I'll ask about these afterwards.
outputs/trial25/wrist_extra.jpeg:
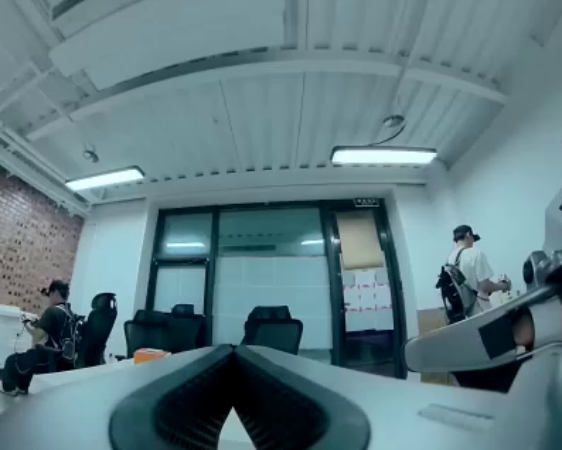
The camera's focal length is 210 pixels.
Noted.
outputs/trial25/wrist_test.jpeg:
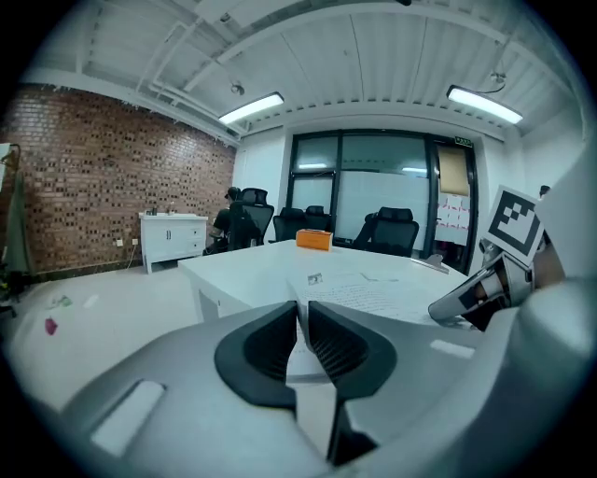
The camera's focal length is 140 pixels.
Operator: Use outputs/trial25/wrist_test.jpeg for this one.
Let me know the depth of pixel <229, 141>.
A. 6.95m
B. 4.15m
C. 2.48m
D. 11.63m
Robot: C
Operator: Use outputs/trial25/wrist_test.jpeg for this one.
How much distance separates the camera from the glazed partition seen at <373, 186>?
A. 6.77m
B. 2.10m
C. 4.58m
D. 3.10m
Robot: B
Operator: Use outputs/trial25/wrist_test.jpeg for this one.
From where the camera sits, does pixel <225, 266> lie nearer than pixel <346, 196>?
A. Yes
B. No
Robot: A
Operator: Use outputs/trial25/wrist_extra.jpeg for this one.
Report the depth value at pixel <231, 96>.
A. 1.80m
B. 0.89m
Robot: A
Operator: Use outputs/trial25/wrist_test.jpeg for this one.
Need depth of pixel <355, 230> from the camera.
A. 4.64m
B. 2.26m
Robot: B
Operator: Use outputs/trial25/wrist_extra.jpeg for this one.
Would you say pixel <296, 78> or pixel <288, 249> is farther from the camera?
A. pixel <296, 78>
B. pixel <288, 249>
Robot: B
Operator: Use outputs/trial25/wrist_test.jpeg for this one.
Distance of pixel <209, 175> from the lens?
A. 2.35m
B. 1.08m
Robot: A
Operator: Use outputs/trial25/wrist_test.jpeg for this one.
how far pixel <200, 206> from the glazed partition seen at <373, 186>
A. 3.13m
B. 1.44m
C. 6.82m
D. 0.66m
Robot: A
